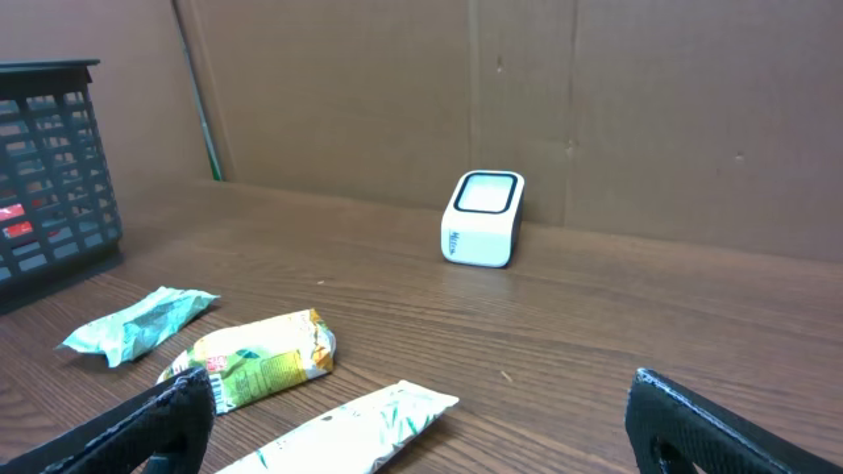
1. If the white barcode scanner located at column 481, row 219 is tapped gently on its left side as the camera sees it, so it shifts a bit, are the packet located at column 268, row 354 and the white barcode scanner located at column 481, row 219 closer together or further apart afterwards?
further apart
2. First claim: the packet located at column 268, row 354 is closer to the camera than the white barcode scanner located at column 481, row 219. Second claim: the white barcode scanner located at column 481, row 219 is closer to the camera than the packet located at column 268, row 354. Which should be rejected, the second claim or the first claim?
the second claim
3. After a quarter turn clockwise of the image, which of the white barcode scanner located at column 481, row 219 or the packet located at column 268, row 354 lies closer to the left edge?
the packet
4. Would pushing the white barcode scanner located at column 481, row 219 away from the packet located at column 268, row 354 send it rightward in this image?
yes
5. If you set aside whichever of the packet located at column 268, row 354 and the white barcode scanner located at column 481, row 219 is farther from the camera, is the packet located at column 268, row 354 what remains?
yes
